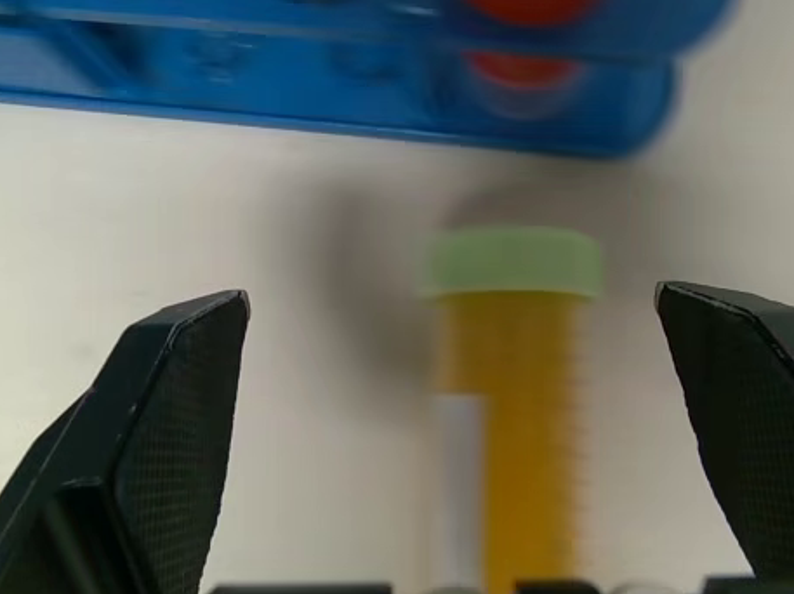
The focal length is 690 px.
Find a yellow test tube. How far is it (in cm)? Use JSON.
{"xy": [511, 290], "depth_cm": 12.8}
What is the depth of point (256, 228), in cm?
16.0
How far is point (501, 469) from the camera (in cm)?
12.4
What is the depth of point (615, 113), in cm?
15.6
